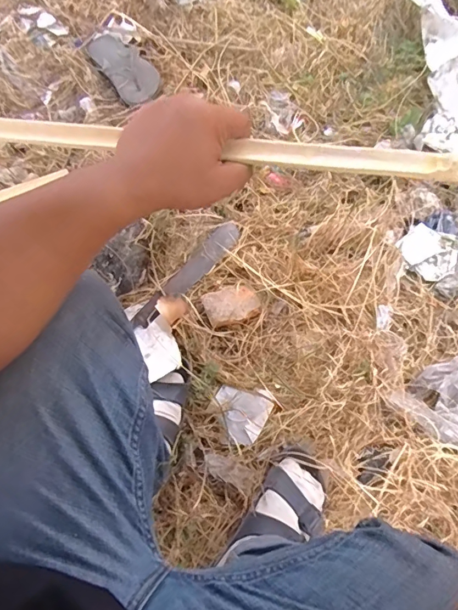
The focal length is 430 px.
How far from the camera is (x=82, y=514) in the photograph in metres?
0.363

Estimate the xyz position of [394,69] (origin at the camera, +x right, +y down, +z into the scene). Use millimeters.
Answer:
(387, -550, 1014)

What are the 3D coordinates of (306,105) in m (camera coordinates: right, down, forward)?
(0.178, -0.458, 0.997)

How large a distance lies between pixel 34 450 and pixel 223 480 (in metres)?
0.399

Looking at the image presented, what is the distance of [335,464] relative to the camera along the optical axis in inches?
27.02

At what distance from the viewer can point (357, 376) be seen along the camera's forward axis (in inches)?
29.01

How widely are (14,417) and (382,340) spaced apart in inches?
23.98

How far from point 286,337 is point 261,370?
75 mm

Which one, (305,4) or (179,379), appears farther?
(305,4)

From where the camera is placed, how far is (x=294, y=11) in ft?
3.531

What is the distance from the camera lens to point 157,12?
3.626 ft

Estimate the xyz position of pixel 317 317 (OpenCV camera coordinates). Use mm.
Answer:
(161, 23, 791)

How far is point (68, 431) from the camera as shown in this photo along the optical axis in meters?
0.366

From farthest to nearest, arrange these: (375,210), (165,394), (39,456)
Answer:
1. (375,210)
2. (165,394)
3. (39,456)

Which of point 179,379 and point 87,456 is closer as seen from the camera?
point 87,456

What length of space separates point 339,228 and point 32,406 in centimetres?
65.9

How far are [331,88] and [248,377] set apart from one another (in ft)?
2.333

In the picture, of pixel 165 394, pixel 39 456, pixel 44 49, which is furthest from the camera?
pixel 44 49

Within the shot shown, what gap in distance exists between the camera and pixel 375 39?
1.036m

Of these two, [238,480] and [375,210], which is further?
[375,210]

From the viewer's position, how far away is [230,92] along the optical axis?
102.6 cm

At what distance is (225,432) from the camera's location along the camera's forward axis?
72.3 cm

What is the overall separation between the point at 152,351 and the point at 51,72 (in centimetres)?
76.6
